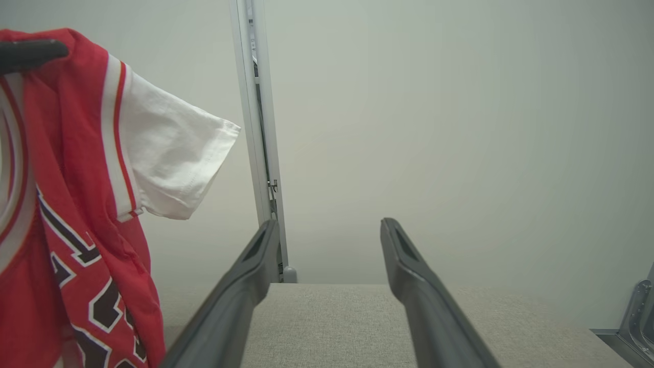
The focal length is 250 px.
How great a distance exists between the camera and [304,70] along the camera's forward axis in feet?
1.902

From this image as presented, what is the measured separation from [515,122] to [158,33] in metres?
0.851

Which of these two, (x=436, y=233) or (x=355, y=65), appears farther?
(x=436, y=233)

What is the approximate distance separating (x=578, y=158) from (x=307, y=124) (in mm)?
626

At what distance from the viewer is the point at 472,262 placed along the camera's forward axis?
0.659 meters

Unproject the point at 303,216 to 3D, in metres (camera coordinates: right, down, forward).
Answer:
(-0.066, 0.037, 0.691)

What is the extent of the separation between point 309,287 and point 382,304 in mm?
135

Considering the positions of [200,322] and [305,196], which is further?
[305,196]

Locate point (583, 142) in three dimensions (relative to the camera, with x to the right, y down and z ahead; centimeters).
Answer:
(56.9, -13.6, 54.1)

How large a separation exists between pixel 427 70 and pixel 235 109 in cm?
45.2

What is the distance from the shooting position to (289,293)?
41.9 centimetres

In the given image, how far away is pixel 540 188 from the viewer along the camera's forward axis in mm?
582

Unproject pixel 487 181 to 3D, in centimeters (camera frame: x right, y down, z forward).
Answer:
(37.9, -5.3, 59.5)

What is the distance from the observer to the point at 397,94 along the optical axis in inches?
22.33

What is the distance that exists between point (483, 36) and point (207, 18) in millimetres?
602

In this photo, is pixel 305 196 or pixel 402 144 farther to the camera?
pixel 305 196

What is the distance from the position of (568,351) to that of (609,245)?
20.70 inches

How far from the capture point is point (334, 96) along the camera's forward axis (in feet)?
1.930

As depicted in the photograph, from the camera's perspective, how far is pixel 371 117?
1.936 ft

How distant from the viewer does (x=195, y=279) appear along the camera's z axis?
0.776 metres

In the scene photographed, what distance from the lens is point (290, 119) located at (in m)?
0.620
